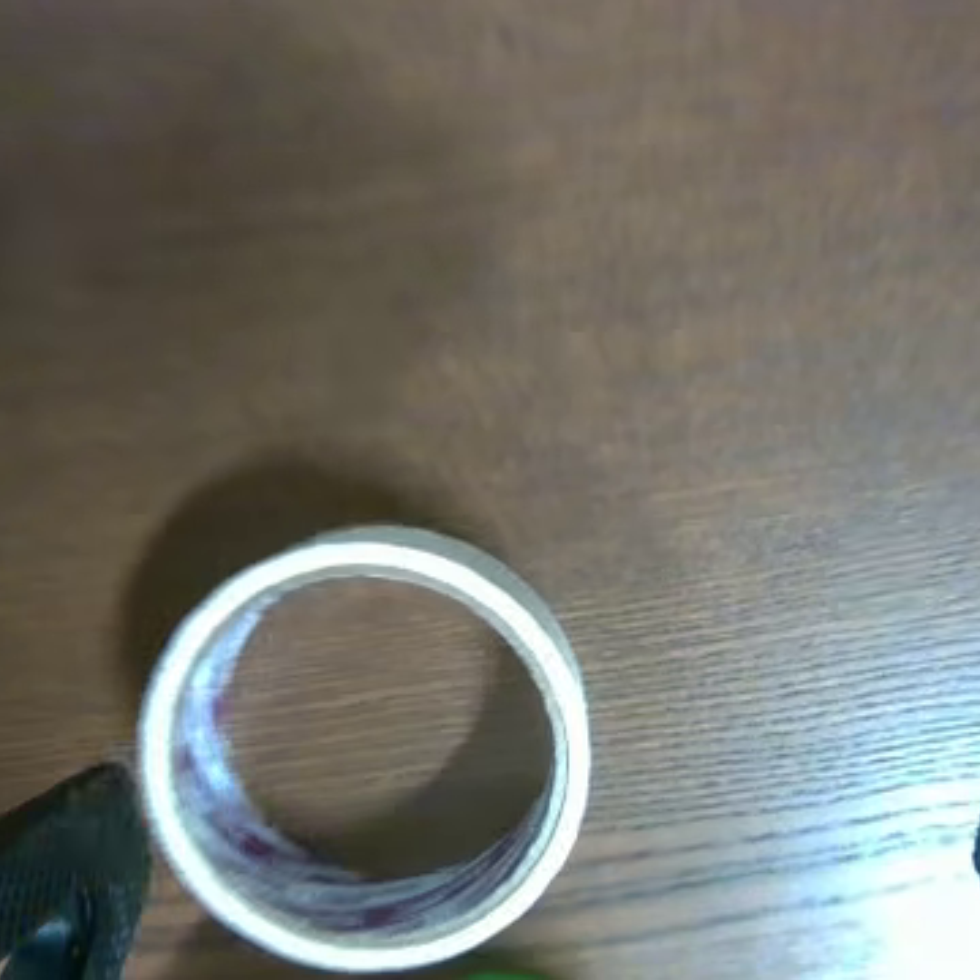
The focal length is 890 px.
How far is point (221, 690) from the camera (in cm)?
19.9
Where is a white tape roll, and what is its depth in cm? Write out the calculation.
Pixel: (333, 921)
Endpoints: (144, 772), (585, 728)
Span in pixels = √((585 − 144)² + (772 − 728)²) = 443 px
Real span ≈ 9.0 cm
Distance = focal length × real span ÷ span in pixels = 890 × 9.0 ÷ 443 = 18.1 cm
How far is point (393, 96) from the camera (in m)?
0.189
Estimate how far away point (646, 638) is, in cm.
20.1
